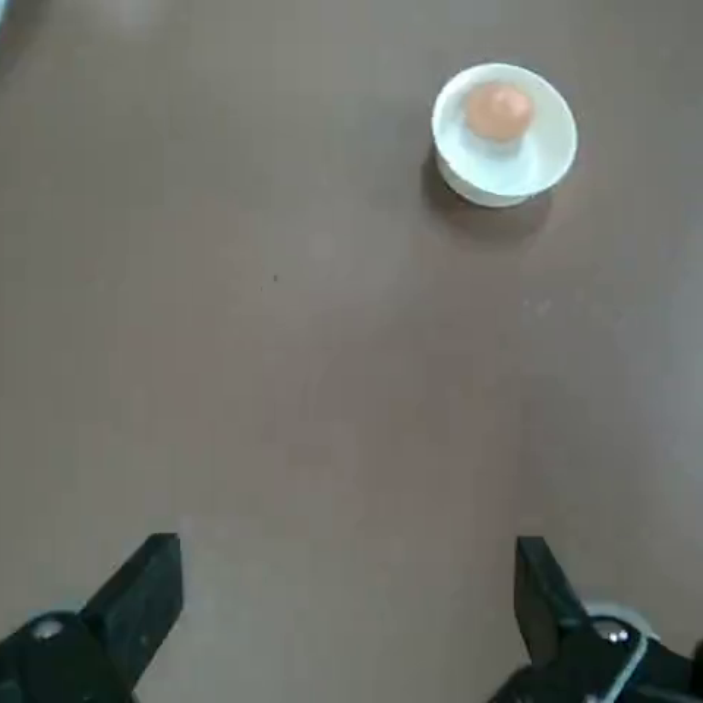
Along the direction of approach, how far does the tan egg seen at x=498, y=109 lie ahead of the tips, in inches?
13.7

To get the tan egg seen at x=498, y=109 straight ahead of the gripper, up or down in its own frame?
up

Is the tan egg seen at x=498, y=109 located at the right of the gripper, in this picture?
yes

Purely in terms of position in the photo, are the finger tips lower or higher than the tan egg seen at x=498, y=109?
lower

